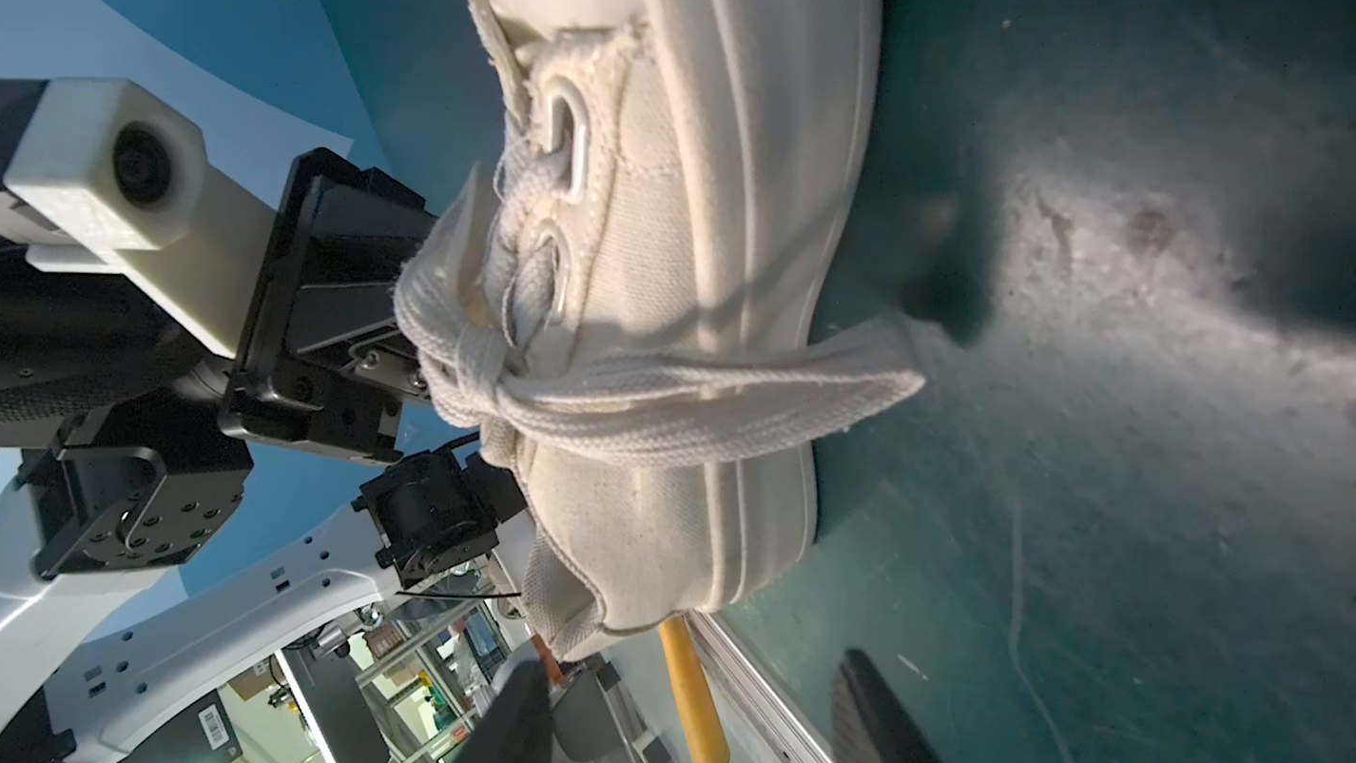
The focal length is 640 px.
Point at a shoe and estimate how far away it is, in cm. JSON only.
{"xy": [607, 292], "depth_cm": 13.3}
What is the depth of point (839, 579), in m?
0.223
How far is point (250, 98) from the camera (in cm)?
59.5
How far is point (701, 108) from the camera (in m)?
0.105
